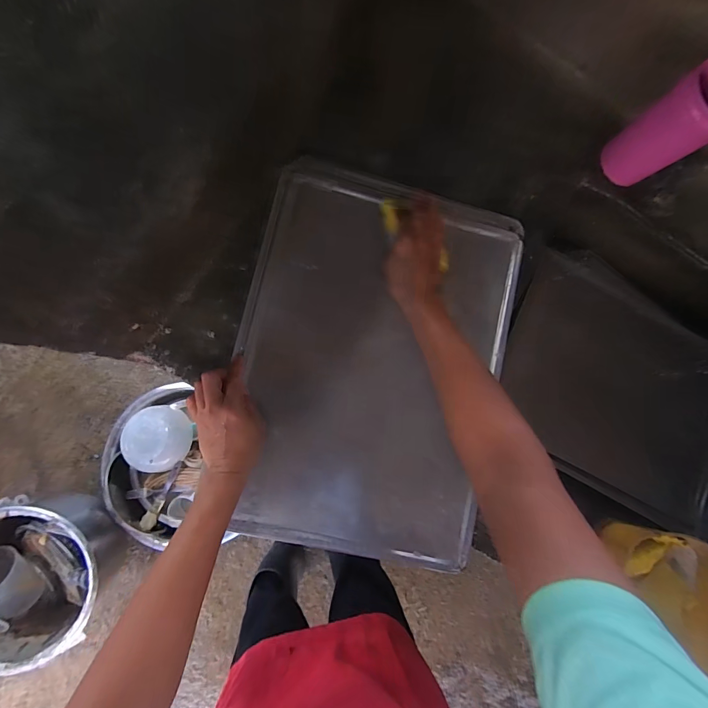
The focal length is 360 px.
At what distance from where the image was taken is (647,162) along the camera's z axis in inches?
19.97

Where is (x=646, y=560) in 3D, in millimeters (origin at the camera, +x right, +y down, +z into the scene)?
(374, 264, 464)

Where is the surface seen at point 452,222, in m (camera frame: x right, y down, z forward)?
(0.134, -0.178, 0.490)

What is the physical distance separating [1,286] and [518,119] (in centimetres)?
62.3

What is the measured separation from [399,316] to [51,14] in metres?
0.363

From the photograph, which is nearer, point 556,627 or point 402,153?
point 556,627

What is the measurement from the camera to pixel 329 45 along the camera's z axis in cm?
43.6

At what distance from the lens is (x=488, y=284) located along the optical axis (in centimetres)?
49.9

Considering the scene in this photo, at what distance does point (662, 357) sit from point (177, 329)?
36.12 inches

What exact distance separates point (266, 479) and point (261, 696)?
298 millimetres

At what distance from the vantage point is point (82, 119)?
0.653 feet

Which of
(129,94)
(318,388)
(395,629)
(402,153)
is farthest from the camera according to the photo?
(395,629)

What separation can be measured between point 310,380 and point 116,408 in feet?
3.090

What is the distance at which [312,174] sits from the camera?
482mm

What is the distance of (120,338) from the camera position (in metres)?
0.375

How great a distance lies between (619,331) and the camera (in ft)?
2.617

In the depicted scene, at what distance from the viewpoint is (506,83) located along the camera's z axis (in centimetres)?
51.6

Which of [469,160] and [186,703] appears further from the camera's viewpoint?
[186,703]

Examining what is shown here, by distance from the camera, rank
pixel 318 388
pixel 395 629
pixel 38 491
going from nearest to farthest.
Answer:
pixel 318 388
pixel 395 629
pixel 38 491

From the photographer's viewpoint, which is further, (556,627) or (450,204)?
(450,204)

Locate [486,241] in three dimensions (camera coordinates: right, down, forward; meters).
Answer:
(0.183, -0.155, 0.499)

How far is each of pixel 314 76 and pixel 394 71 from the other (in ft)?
0.354

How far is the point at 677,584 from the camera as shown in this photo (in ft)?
1.589
